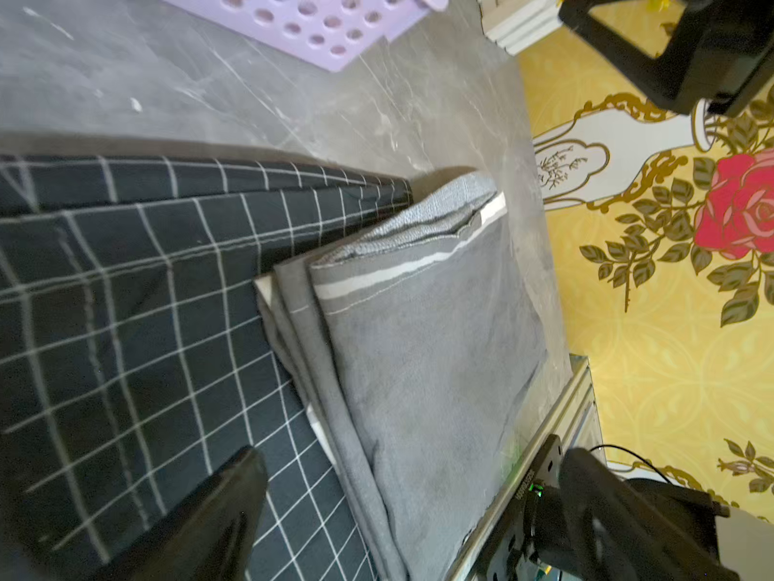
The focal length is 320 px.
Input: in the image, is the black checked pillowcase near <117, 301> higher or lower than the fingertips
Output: Higher.
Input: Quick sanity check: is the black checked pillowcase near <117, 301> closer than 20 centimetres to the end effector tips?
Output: Yes.
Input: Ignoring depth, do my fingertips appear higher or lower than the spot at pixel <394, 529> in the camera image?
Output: Higher.
